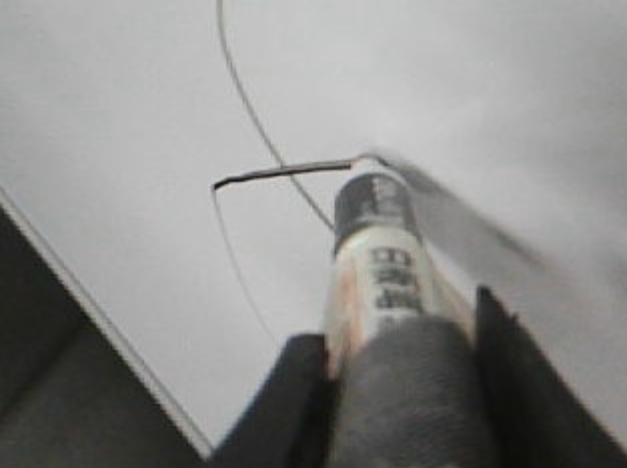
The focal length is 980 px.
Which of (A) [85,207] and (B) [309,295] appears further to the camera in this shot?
(A) [85,207]

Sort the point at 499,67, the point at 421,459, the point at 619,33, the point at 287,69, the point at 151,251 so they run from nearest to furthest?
the point at 421,459 < the point at 619,33 < the point at 499,67 < the point at 287,69 < the point at 151,251

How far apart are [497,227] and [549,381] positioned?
0.293 ft

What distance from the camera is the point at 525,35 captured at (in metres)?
0.15

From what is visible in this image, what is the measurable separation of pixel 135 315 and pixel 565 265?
0.30m

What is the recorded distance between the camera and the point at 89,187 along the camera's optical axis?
15.86 inches

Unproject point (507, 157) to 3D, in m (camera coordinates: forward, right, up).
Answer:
(0.169, 0.034, 0.013)

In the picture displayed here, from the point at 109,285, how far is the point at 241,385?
0.11 meters

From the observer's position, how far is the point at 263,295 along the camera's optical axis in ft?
1.02

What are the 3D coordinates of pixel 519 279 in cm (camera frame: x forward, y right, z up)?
(18.7, 3.9, -0.9)

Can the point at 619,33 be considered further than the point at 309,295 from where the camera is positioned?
No

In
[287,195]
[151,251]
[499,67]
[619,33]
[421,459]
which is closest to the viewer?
[421,459]

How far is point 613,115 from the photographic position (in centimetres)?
14.3

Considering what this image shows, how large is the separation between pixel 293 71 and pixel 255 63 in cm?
1.5

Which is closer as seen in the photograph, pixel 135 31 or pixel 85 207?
pixel 135 31

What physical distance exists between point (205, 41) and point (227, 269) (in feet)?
0.33

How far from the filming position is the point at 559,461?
8.2cm

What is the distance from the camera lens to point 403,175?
0.20 meters

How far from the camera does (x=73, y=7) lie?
1.002 ft

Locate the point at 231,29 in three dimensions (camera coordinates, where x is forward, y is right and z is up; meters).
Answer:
(0.229, -0.019, 0.048)

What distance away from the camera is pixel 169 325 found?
0.41 meters

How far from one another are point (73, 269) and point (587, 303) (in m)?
0.36

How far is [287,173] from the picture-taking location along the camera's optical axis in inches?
9.76
